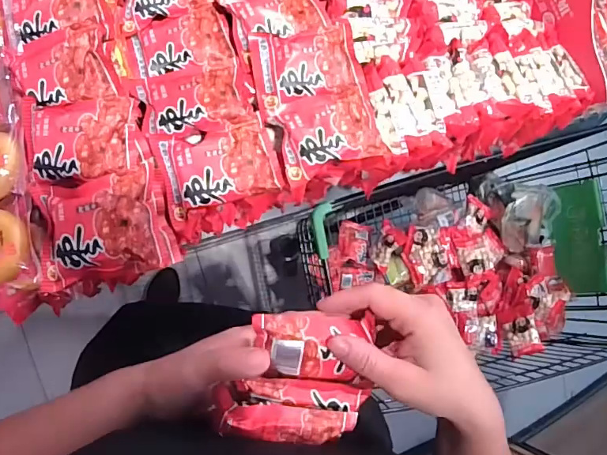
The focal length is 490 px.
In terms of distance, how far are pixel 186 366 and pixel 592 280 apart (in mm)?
1013

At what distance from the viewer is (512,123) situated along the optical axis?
50.7cm

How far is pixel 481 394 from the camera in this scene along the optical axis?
321mm

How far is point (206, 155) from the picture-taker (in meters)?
0.381

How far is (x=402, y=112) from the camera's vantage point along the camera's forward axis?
45.1 cm

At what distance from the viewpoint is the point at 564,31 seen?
0.507 m

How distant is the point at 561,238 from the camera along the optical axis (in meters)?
1.019

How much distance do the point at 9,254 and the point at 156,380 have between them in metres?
0.143

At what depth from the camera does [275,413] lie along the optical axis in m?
0.303

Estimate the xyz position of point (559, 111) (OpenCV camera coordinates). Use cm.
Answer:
(29.9, -13.6, 49.8)

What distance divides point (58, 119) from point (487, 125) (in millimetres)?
416

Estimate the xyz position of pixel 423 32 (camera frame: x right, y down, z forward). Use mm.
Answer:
(128, -208, 477)

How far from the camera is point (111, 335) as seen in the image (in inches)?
54.07

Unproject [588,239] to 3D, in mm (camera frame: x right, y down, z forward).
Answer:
(655, 25, 977)

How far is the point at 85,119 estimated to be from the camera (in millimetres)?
329

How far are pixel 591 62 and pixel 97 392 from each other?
2.016ft
